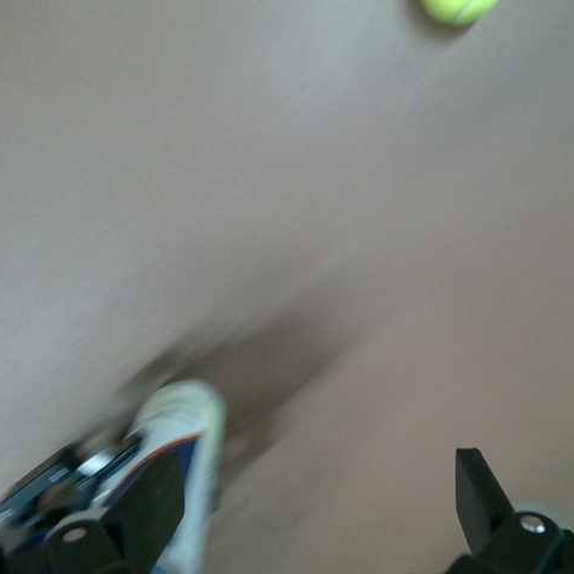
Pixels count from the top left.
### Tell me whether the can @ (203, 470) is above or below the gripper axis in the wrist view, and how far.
3.9 in down

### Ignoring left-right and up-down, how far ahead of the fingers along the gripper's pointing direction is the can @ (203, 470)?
6.9 in

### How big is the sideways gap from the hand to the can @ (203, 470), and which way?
3.9 in to the left

